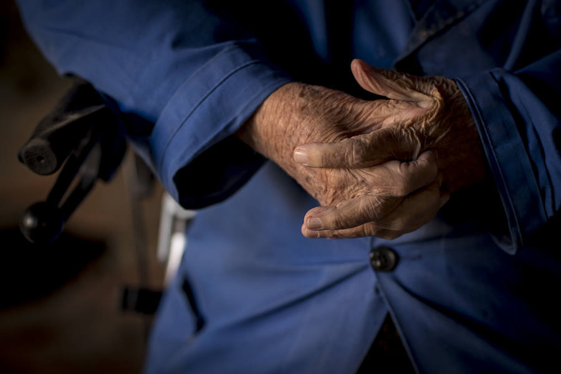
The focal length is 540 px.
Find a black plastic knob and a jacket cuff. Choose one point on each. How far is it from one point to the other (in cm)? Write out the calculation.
Black plastic knob: at (42, 222), depth ≈ 42.8 cm
Jacket cuff: at (504, 156), depth ≈ 44.6 cm
Gap in the image plane ≈ 38.0 cm
Depth gap = 44.6 - 42.8 = 1.8 cm
Straight-line distance = √(gap in the image plane² + depth gap²) = √(38.0² + 1.8²) = 38.0 cm
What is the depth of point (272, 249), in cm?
60.9
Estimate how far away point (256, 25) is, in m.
0.567
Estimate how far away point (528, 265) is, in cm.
53.0
